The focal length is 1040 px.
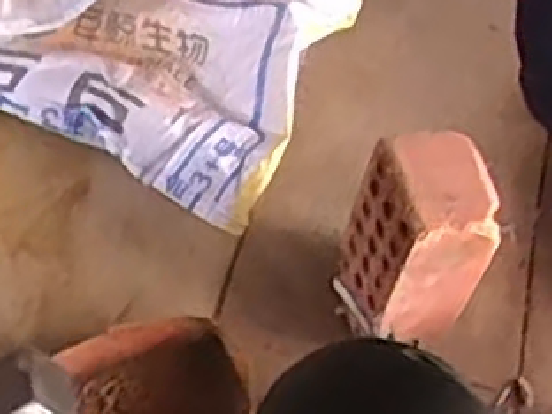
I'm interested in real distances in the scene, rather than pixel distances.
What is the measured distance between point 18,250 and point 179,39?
0.926ft

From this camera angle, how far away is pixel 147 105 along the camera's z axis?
104.3 cm

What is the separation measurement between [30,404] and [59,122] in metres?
0.81

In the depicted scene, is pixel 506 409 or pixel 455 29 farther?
pixel 455 29

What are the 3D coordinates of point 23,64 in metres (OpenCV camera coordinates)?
(-0.259, -0.146, 1.048)

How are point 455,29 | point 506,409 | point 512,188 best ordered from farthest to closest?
point 455,29
point 512,188
point 506,409

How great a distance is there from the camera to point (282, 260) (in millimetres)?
1028

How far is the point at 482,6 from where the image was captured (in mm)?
1294

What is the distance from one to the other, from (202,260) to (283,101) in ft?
0.59

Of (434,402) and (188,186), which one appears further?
(188,186)

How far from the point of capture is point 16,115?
1.04 meters

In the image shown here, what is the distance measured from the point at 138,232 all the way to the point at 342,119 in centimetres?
26.6

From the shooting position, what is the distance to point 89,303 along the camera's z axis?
1.00 metres

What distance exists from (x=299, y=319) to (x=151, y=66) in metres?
0.31

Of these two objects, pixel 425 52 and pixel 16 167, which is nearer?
pixel 16 167

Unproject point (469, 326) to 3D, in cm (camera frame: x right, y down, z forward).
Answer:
(19.6, 12.1, 107.6)

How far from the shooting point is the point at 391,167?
34.41 inches

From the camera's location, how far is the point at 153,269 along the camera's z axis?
3.304 ft

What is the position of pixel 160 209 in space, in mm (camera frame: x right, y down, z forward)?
(-113, 3, 1012)

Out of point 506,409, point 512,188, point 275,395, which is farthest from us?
point 512,188

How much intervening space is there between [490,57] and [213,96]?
358 mm

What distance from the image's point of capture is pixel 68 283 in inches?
39.56

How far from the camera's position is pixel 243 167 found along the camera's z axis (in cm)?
102.6
